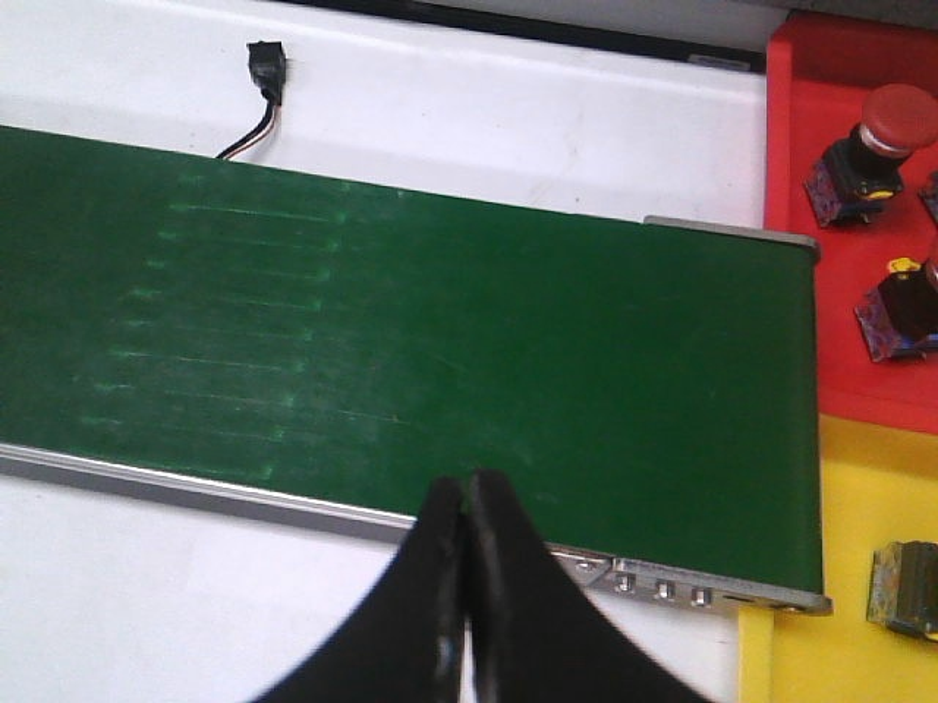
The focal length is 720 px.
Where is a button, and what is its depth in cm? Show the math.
Location: (906, 589)
Endpoints: (902, 542), (902, 633)
Size in the image = 633 − 542 = 91 px
Physical size ≈ 3.7 cm
Distance from the camera = focal length × physical size / size in the image = 720 × 3.7 / 91 = 29.3 cm
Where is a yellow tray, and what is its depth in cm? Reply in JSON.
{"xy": [850, 555], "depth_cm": 33.2}
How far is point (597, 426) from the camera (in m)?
0.288
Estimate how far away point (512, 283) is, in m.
0.314
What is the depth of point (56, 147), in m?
0.341
